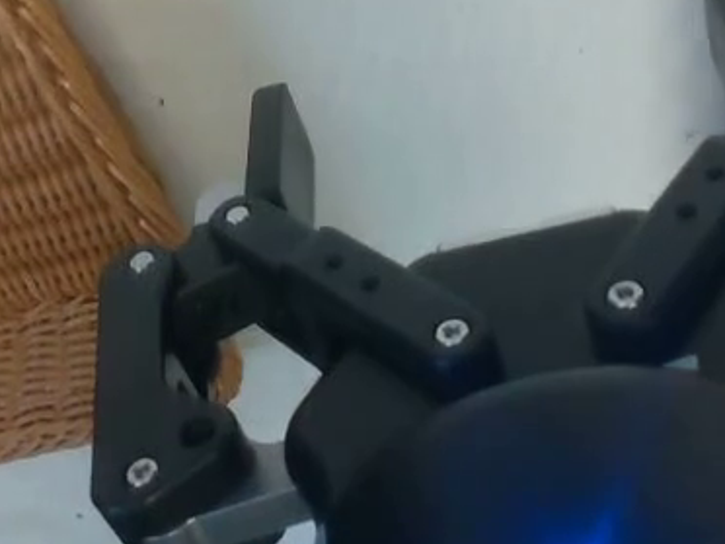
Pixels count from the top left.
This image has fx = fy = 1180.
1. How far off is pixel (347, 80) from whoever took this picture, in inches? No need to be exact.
Approx. 17 inches
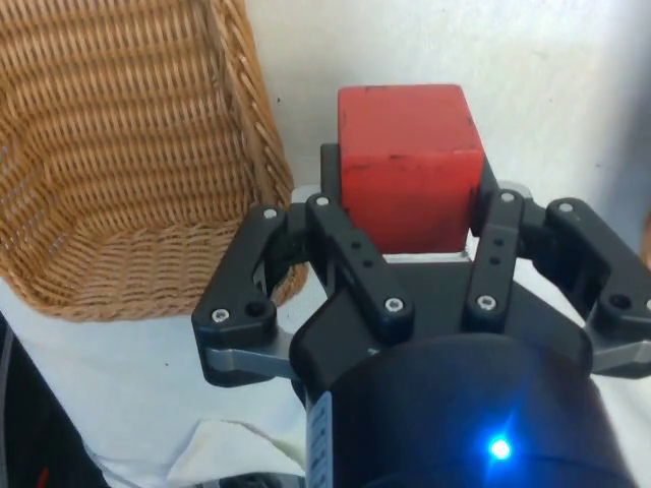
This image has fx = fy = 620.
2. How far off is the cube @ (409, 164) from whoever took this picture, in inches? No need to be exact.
Approx. 8 inches
